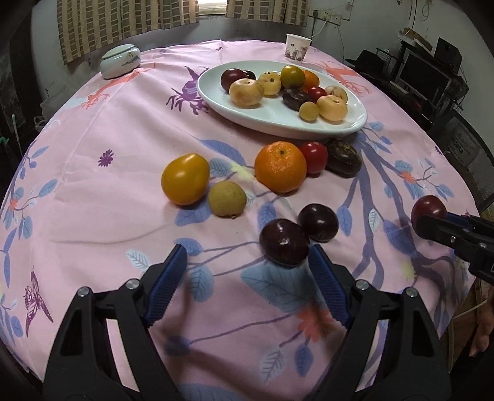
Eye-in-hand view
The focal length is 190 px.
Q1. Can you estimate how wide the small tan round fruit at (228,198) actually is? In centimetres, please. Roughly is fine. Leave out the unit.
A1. 3

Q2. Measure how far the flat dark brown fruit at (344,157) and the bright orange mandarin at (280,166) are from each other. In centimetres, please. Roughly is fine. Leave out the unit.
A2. 8

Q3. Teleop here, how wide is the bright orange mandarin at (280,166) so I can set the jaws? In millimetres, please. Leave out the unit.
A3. 44

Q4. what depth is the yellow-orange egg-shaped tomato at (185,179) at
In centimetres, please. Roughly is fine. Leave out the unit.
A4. 13

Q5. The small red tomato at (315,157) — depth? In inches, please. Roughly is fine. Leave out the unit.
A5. 6

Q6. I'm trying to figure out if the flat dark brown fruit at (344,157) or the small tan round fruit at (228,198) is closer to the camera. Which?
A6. small tan round fruit

